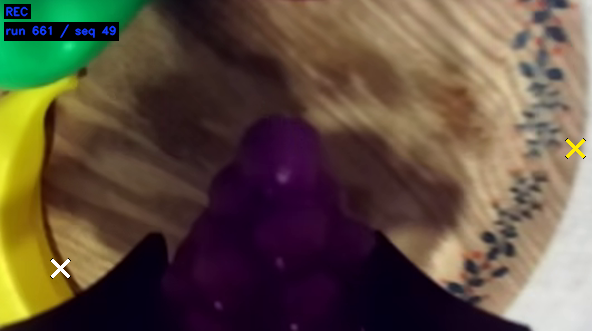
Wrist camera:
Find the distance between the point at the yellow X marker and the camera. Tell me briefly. The camera is 13.5 cm from the point at the yellow X marker.
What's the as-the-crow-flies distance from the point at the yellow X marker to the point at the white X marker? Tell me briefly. Just about 21.3 cm.
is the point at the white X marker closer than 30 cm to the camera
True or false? true
